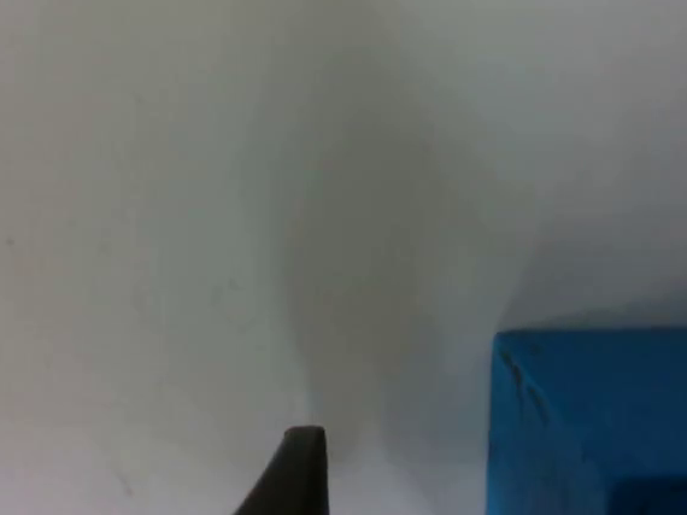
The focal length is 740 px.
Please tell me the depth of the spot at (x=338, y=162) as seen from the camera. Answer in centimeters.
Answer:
12.3
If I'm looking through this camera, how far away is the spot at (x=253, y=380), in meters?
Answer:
0.129
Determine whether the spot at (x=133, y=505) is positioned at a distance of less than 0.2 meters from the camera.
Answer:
Yes
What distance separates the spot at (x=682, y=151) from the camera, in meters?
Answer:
0.128
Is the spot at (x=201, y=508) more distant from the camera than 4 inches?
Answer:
Yes
